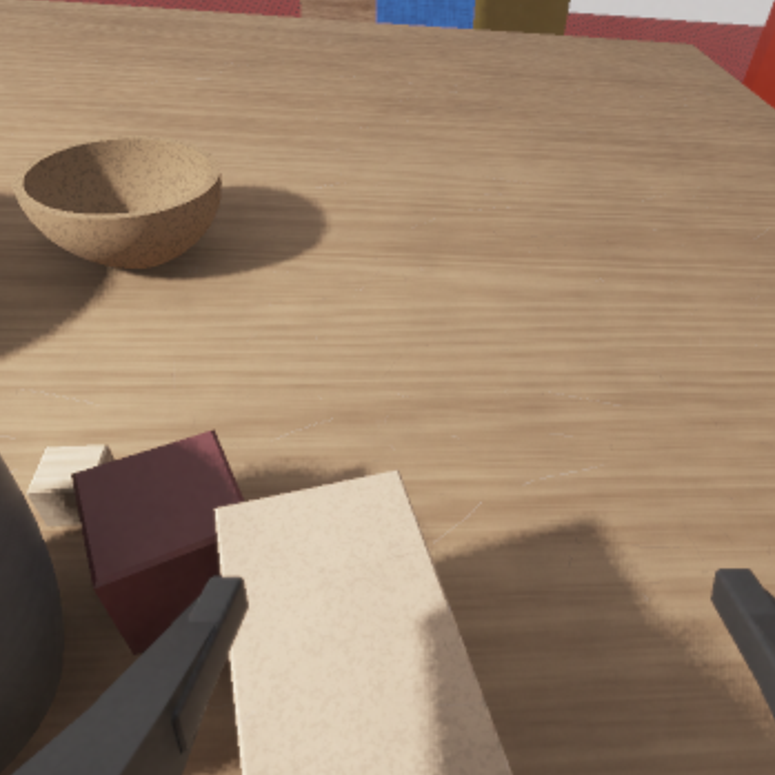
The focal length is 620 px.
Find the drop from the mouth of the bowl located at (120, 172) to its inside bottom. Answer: 43 mm.
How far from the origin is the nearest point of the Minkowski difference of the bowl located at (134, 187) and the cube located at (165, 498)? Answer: 146 mm.
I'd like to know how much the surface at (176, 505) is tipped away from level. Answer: 0°.
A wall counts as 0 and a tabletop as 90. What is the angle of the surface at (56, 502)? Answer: 1°.
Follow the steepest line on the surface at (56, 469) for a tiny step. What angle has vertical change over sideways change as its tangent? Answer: 0°.
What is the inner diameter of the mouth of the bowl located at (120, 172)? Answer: 89 mm.
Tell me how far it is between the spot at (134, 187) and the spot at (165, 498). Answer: 258 mm.
